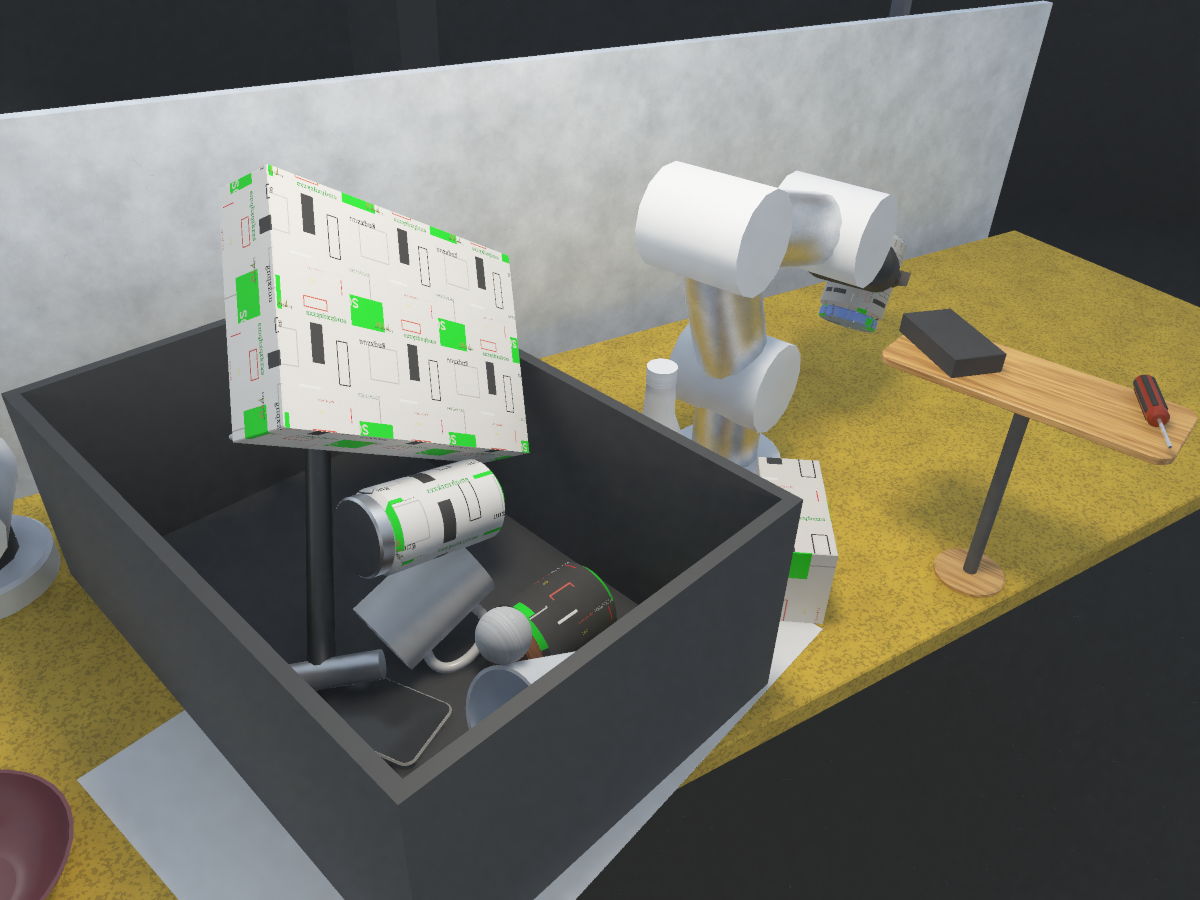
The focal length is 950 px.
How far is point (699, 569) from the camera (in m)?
0.700
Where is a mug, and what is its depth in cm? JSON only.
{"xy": [427, 607], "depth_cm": 85.0}
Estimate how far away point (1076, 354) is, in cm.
145.2
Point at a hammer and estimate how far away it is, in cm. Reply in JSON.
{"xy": [321, 591], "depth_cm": 87.8}
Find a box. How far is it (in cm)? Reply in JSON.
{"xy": [364, 328], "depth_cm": 75.4}
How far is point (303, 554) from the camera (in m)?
1.023
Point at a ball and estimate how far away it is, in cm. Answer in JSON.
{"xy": [503, 635], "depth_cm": 69.5}
